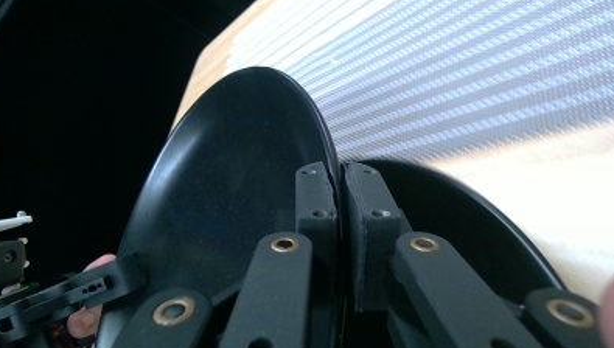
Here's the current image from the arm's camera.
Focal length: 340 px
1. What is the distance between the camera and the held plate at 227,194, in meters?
The estimated depth of the held plate at 227,194 from the camera is 0.186 meters.
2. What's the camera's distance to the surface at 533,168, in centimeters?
Relative to the camera, the surface at 533,168 sits at a depth of 14.7 centimeters.
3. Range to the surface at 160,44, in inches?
From where the picture was taken, the surface at 160,44 is about 48.1 inches away.
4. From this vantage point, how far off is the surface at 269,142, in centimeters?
The surface at 269,142 is at a depth of 16.5 centimeters.
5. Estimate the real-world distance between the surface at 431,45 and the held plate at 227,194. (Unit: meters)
The distance from the surface at 431,45 to the held plate at 227,194 is 0.161 meters.
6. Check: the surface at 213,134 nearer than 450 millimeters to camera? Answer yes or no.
Yes
